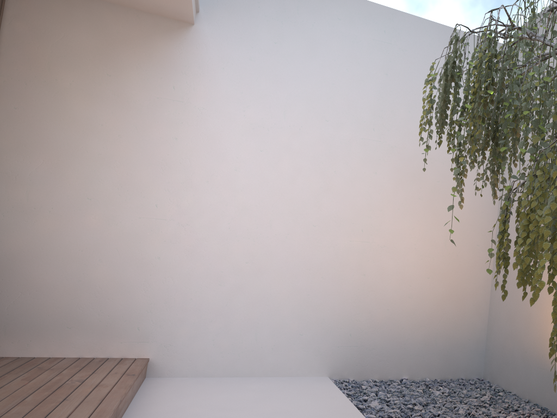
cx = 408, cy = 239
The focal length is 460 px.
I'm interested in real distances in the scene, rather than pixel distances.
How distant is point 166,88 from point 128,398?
2151 mm

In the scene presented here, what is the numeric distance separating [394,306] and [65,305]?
93.4 inches

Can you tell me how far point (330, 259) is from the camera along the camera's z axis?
12.4 feet

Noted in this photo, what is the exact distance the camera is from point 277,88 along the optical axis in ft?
11.9

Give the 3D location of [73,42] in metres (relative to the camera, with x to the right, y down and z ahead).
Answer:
(-2.31, -1.35, 3.13)

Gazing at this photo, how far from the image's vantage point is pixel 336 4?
3.85m

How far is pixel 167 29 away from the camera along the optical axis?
3.35m

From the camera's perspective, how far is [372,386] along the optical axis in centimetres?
365

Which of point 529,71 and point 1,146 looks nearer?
point 529,71

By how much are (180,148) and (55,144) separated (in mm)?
752

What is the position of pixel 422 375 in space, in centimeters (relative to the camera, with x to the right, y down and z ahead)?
(16, 120, 405)

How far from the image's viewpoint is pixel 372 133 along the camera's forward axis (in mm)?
3934

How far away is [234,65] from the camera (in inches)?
139

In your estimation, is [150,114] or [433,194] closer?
[150,114]

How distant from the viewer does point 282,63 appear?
366cm

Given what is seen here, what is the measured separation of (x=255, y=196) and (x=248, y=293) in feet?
2.45

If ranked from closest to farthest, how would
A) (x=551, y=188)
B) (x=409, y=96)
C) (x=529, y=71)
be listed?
(x=551, y=188), (x=529, y=71), (x=409, y=96)

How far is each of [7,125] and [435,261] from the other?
3240 mm

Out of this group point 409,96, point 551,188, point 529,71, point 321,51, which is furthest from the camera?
point 409,96

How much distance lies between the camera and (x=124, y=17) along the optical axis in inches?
128

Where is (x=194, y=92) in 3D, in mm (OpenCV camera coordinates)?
(-1607, -1096, 3408)

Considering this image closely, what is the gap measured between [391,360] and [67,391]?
7.50 feet
